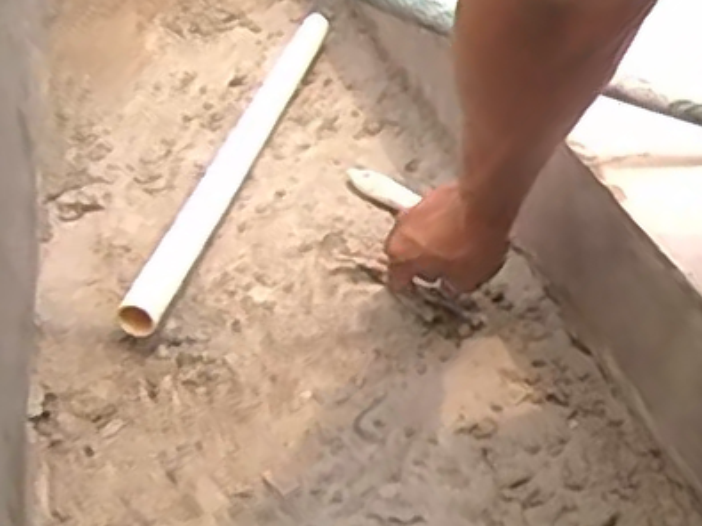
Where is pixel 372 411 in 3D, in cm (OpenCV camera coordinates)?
(1.6, 10.5, 70.7)

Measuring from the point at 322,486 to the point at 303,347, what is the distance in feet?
0.499

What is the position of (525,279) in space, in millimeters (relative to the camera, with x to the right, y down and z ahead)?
(138, 13, 775)

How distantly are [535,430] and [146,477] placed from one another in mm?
268

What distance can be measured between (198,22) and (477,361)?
72.9cm

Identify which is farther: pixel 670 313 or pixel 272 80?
pixel 272 80

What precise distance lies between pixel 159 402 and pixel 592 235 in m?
0.355

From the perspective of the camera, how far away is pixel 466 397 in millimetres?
704

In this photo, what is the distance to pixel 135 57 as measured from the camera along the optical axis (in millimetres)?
1203

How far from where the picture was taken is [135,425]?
29.70 inches

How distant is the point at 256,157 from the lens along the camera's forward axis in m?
0.976

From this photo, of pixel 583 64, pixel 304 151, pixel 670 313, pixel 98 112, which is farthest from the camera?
pixel 98 112

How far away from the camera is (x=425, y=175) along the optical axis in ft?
3.084

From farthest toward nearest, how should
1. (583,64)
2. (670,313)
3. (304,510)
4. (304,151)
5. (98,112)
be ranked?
(98,112) > (304,151) > (304,510) > (670,313) > (583,64)

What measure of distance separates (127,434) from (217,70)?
55.0 cm

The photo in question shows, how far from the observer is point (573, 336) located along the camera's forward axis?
73.4 centimetres

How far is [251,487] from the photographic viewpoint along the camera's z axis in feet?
2.150

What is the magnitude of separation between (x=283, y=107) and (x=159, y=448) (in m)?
0.457

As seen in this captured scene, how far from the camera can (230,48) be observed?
1216mm

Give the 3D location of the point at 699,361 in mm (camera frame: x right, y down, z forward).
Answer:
(190, 54, 527)

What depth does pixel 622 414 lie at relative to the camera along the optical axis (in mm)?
661

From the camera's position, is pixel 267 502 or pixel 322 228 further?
pixel 322 228

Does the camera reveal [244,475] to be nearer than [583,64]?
No
